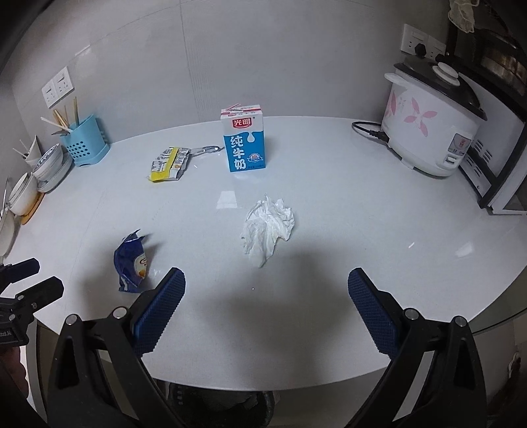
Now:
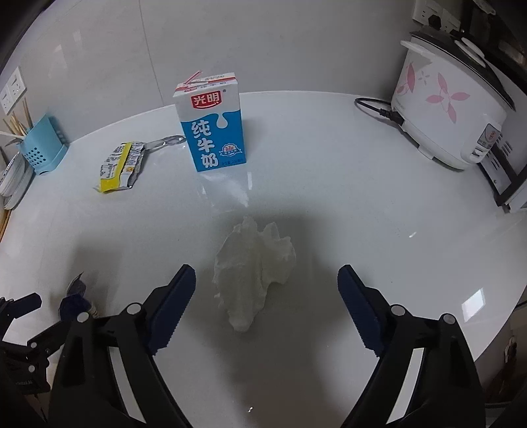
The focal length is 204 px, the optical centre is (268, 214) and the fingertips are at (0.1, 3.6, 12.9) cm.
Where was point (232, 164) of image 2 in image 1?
[255, 168]
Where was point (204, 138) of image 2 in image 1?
[237, 148]
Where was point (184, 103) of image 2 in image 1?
[227, 123]
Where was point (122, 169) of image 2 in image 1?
[171, 165]
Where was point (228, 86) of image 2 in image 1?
[256, 115]
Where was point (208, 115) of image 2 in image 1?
[242, 133]
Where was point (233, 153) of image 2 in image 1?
[257, 160]
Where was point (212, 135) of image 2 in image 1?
[243, 146]
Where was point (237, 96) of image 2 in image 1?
[262, 122]
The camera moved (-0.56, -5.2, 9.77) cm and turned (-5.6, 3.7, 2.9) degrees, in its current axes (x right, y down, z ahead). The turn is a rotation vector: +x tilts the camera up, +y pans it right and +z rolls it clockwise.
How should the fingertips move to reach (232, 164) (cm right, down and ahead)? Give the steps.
Match in image 1: (255, 168)
Lens distortion: small
Corrected for the turn = (255, 168) rotated by (5.6, -3.7, -2.9) degrees = (238, 147)
Shift in y = 147 - 164 = -17 px
Pixels from centre = 147 - 214 = -67 px
Depth = (focal length * move down - pixels from centre * move ahead) / shift = (204 * (-5.2) - (-67) * 9.77) / (-17) = (-1060.8 - (-654.59)) / (-17) = -406.21 / (-17) = 23.9 cm
Right of the camera ~ -4.4 cm
Down from the camera ~ -6.1 cm
From the fingertips = (right, down, depth) - fingertips = (-4.4, -6.1, 23.9) - (0.1, 3.6, 12.9) = (-4.5, -9.7, 11.0) cm
Between the fingers? no
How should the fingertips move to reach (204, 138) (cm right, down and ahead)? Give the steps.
Match in image 1: (237, 148)
Lens distortion: too large to triangulate
Depth by eye ~ 20.5 cm
Right of the camera ~ -7.1 cm
Down from the camera ~ -8.4 cm
From the fingertips = (right, down, depth) - fingertips = (-7.1, -8.4, 20.5) - (0.1, 3.6, 12.9) = (-7.2, -12.0, 7.6) cm
Between the fingers? no
